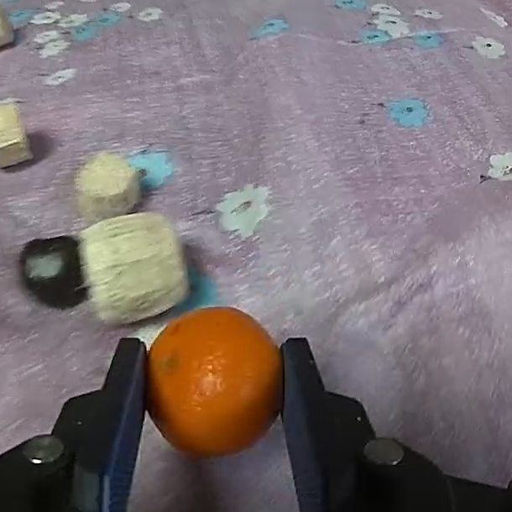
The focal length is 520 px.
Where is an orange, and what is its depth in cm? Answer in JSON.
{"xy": [212, 363], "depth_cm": 10.2}
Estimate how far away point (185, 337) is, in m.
0.108
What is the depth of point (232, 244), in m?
0.178
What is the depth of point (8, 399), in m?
0.143
